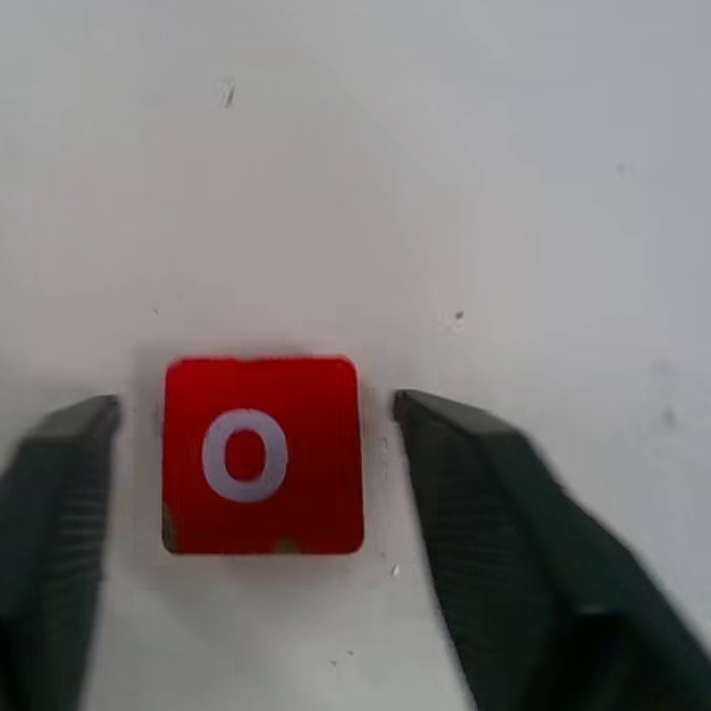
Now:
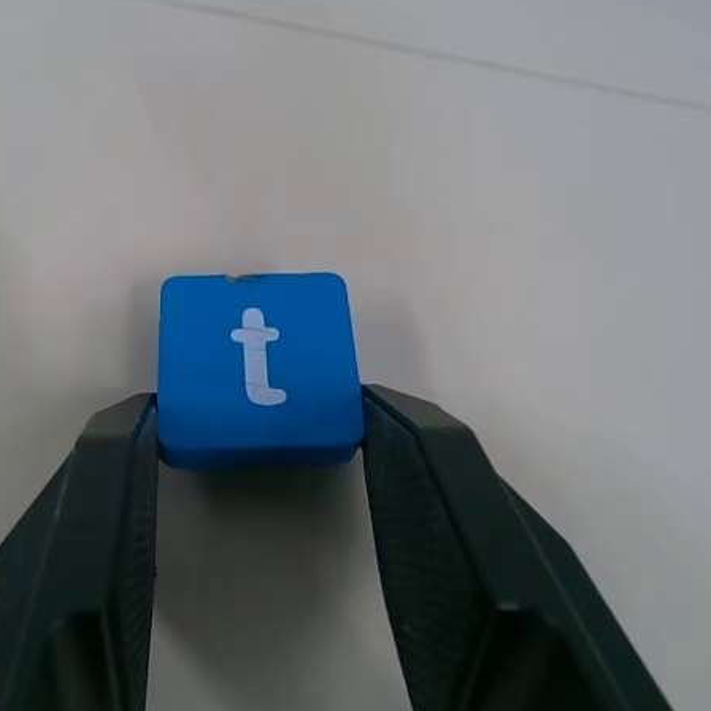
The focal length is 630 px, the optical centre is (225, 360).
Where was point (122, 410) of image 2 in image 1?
on the gripper
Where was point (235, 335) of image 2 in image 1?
moved
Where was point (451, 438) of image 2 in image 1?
on the gripper
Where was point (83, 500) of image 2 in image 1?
on the gripper
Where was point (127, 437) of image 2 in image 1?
on the gripper
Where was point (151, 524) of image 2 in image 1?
on the gripper
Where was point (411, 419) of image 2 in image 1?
on the gripper
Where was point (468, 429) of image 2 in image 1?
on the gripper
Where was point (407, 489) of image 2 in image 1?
on the gripper
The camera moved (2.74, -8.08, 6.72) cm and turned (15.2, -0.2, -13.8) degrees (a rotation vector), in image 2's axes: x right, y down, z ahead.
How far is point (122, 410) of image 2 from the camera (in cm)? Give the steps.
In image 1: it moves with the camera, so can't triangulate
Depth by eye ~ 8.8 cm
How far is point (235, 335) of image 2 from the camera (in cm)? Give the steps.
In image 1: it moved, so can't triangulate
Depth by eye ~ 10.1 cm
